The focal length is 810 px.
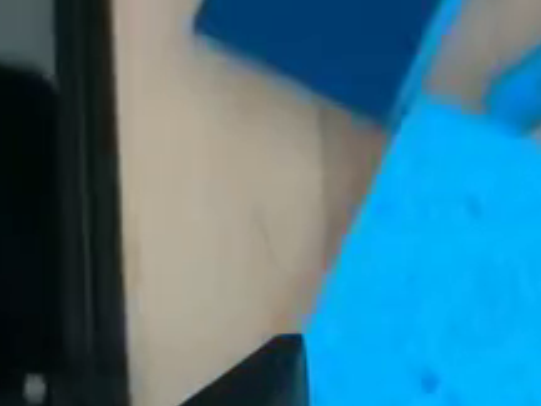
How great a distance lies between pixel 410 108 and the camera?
0.662ft

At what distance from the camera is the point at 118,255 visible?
0.796 ft

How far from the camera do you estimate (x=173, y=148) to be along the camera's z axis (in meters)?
0.237

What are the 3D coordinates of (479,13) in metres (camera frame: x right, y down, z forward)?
(0.053, -0.047, 0.200)

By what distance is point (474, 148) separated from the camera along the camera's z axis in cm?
18.3

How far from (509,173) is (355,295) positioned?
0.046 metres

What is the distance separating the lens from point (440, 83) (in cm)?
20.3

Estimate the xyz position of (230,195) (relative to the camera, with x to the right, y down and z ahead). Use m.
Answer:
(-0.010, -0.002, 0.227)

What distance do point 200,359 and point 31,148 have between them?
0.086 metres

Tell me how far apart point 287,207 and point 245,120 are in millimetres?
27

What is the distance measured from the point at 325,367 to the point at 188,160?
7.4cm

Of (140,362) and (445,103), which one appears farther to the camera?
(140,362)

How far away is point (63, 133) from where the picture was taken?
0.836 ft

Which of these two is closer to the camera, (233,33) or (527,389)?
(527,389)

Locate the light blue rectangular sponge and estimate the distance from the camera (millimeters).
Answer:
(472, 382), 178 millimeters

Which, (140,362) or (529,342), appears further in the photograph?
(140,362)

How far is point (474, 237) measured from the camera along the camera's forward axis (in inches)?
7.12

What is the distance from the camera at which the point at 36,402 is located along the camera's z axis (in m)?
0.222
